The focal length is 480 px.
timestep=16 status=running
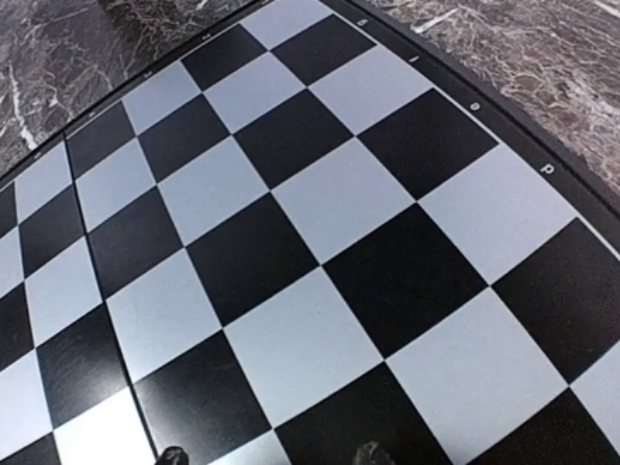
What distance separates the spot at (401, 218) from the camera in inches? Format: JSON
{"result_in": 5.1}
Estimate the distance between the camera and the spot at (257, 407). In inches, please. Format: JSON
{"result_in": 4.5}
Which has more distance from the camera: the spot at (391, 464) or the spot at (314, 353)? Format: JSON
{"result": "spot at (314, 353)"}
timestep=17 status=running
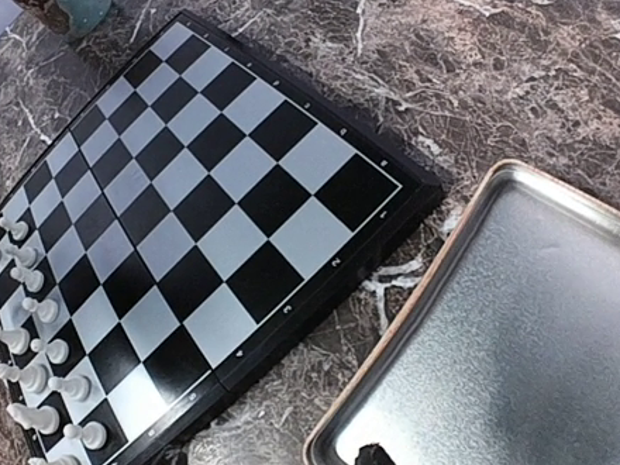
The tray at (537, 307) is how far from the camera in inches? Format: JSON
{"result_in": 7.8}
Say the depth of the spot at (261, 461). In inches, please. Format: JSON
{"result_in": 8.5}
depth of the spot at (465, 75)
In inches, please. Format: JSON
{"result_in": 10.2}
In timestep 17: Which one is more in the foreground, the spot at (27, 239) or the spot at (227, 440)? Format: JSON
{"result": "spot at (227, 440)"}
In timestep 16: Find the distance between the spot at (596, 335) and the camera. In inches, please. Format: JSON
{"result_in": 3.9}
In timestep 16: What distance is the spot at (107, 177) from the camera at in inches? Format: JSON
{"result_in": 6.8}
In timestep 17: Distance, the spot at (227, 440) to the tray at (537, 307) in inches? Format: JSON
{"result_in": 6.3}
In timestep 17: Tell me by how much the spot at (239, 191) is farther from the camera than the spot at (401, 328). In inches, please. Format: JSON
{"result_in": 2.0}
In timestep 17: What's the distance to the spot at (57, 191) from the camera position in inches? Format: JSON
{"result_in": 13.1}
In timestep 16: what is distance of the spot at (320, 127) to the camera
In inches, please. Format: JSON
{"result_in": 6.1}
